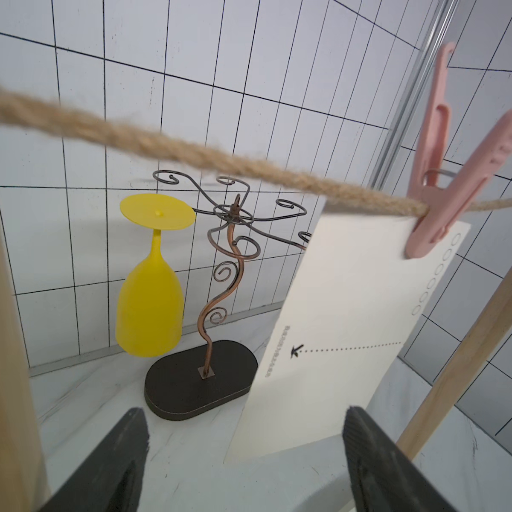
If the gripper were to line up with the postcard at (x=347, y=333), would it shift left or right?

Right.

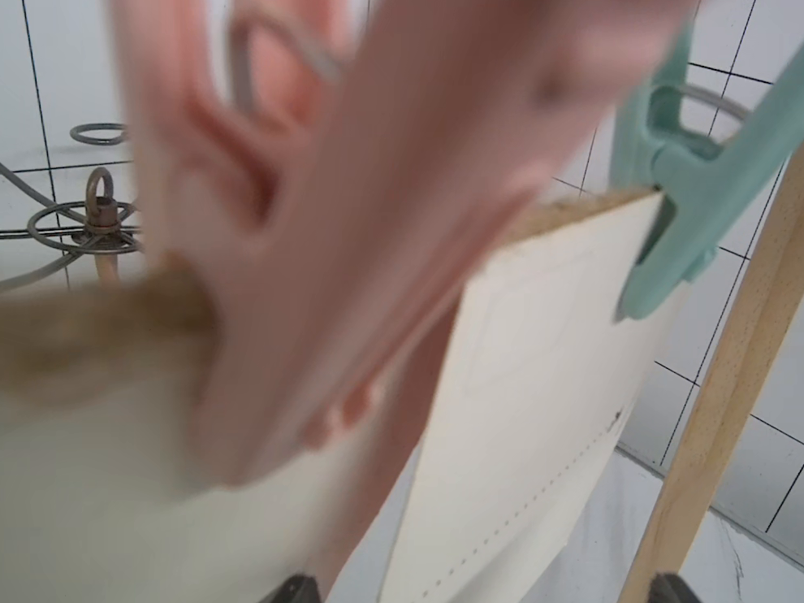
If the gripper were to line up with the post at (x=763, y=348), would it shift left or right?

Right.

